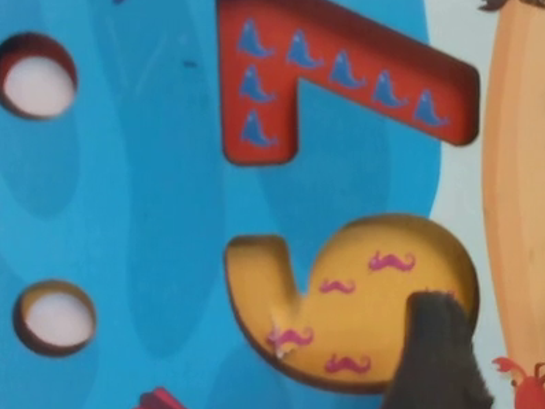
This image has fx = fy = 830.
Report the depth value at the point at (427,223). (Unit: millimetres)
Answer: about 124 millimetres
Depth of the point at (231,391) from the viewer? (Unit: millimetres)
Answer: about 130 millimetres
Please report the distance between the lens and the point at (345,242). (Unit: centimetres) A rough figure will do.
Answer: about 13 centimetres
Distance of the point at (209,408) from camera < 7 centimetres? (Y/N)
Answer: N
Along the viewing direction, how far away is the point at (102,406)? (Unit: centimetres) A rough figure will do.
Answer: about 13 centimetres
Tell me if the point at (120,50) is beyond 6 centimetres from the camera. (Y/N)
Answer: Y
